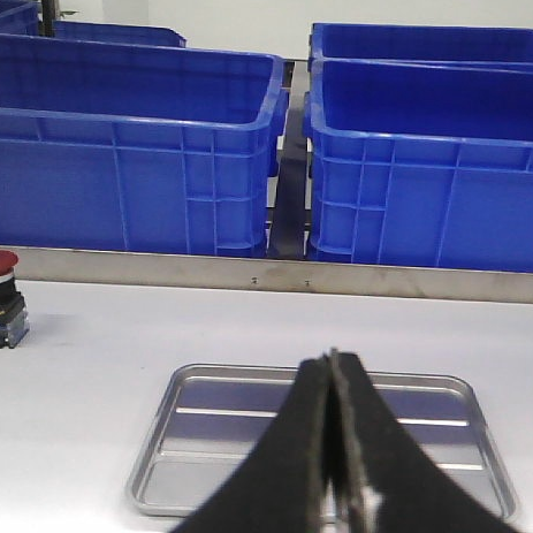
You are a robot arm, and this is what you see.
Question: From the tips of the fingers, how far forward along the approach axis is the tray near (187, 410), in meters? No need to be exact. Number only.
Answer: 0.24

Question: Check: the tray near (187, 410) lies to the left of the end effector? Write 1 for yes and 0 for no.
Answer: 1

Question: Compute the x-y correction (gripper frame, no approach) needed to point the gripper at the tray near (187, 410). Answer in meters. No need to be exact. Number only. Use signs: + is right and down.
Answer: [-0.10, 0.18]

